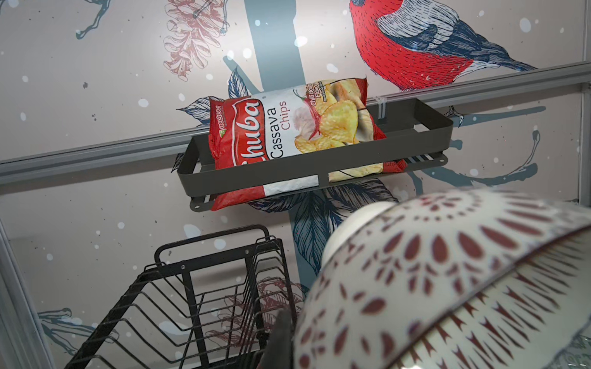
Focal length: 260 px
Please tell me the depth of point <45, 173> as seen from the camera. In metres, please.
0.453 metres.

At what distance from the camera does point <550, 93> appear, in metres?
0.523 metres.

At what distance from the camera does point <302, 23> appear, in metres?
0.483 metres.

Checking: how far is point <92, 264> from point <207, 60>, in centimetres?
44.4 centimetres.

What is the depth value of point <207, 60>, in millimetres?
485 millimetres.

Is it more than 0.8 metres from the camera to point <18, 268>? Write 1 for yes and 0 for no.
0

